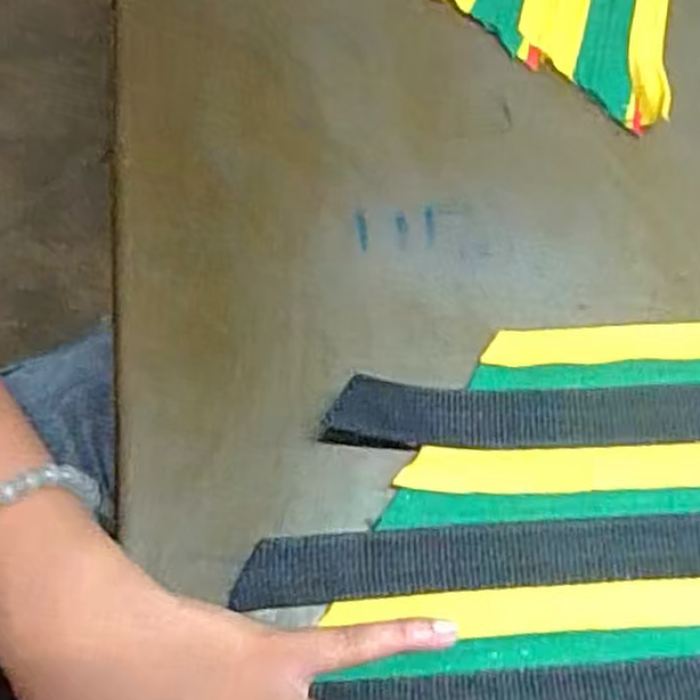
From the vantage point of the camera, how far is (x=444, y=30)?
418mm

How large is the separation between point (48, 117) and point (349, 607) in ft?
3.755

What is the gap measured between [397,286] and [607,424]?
0.104m

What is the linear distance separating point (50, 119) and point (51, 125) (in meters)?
0.011

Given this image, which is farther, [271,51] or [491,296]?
[271,51]

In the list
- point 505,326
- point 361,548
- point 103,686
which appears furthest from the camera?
point 505,326

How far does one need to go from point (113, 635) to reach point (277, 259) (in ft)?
0.546

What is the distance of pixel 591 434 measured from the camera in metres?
0.340

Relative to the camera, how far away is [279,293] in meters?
0.372

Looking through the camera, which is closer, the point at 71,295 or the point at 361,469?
the point at 361,469

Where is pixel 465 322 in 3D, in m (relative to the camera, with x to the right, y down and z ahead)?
(0.049, -0.012, 0.362)

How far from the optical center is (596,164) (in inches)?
15.41

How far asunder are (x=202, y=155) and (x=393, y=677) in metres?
0.235

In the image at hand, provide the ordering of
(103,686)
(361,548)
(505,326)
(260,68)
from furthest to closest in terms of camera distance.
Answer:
(260,68)
(505,326)
(361,548)
(103,686)

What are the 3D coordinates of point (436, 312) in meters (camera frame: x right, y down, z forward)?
(0.037, -0.016, 0.366)

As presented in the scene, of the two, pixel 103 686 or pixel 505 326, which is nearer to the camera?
pixel 103 686

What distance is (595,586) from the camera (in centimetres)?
32.0

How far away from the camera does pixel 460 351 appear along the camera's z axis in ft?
1.170

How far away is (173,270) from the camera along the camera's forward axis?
0.377 m

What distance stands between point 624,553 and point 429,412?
0.092 metres

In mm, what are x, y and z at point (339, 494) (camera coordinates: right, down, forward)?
(-4, 56, 340)

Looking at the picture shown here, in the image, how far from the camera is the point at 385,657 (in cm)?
31.1

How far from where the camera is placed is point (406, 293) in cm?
37.0
